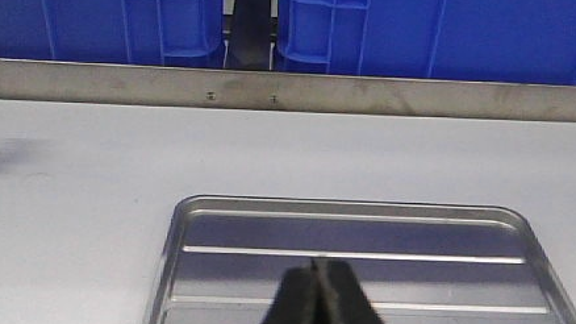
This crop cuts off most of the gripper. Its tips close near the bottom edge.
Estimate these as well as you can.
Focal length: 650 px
Is the tool tip left of the tray near (460,282)? Answer: yes
Tell me the along-axis distance from the gripper's tips to the tray near (460,282). I need it in inches. Digits only. Answer: 9.4
